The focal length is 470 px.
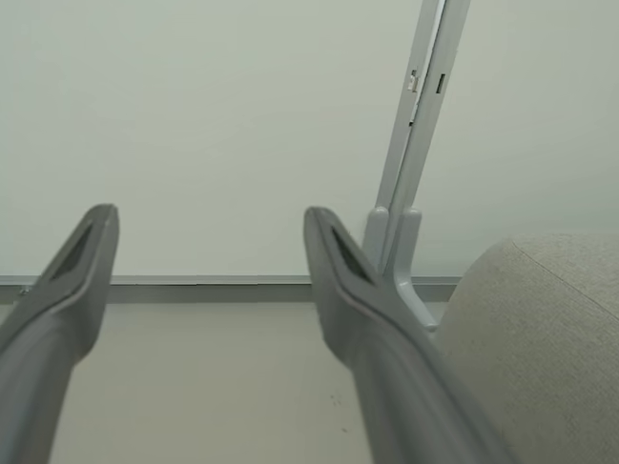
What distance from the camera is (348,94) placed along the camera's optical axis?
0.82 m

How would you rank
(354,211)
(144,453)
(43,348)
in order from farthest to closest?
(354,211)
(144,453)
(43,348)

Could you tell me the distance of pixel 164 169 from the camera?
774 millimetres

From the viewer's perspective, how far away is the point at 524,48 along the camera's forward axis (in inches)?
34.74

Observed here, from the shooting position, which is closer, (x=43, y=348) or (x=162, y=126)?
(x=43, y=348)

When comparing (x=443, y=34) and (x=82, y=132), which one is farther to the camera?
(x=443, y=34)

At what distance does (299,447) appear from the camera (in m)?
0.71

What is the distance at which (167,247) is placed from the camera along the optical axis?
84.5 centimetres

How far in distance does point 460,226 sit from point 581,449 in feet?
1.77

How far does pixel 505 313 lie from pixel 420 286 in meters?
0.43

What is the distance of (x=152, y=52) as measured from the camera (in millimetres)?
678

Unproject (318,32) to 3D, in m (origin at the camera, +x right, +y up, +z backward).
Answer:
(0.016, 0.321, -0.755)

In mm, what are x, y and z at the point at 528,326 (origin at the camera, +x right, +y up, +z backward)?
(246, -107, -614)

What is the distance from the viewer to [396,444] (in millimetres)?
70

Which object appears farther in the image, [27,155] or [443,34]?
[443,34]

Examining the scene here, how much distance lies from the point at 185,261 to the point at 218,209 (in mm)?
125

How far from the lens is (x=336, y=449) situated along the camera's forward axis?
724 millimetres

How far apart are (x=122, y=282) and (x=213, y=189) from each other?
0.26 m

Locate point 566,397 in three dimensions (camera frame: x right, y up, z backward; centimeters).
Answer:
(26.1, -17.1, -56.3)

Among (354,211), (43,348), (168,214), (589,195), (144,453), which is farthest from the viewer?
(589,195)

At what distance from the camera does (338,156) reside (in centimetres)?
87.2

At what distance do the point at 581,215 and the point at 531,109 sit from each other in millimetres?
294

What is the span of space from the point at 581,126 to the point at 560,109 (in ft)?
0.21
